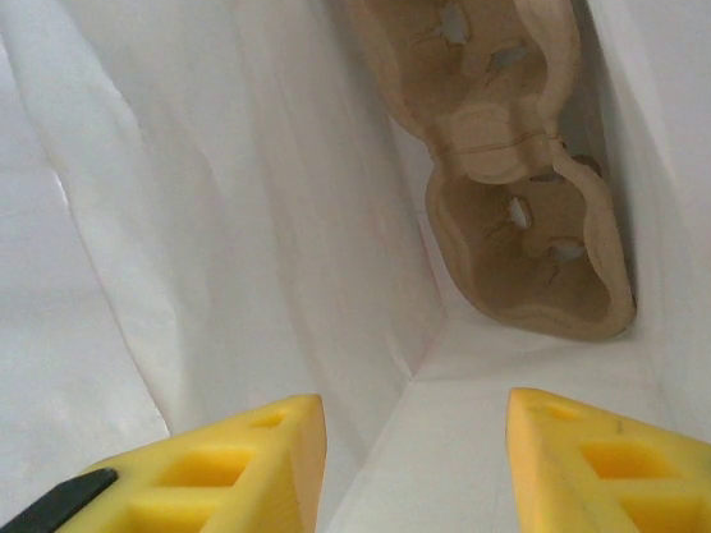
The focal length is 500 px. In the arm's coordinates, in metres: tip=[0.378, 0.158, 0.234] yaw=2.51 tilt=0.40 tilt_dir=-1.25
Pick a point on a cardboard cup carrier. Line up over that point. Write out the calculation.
Cardboard cup carrier: at (505, 137)
Where the gripper would land: (526, 220)
Offset right in the image ≈ -0.005 m
Offset up in the image ≈ 0.046 m
Image right, in the arm's axes = (cos(yaw), sin(yaw)) = (cos(2.51), sin(2.51)) = (-0.807, 0.590)
Image up, in the arm's axes = (-sin(yaw), cos(yaw)) = (-0.590, -0.807)
Move = offset right × image right + offset up × image up = -0.005 × (-0.807, 0.590) + 0.046 × (-0.590, -0.807) = (-0.023, -0.040) m
Target = tip + move = (0.378, 0.158) + (-0.023, -0.040) = (0.355, 0.118) m
Length of the move = √((-0.023)² + (-0.040)²) = 0.046 m
Lined up already (within 0.02 m)? 0.046 ≥ 0.02, so no
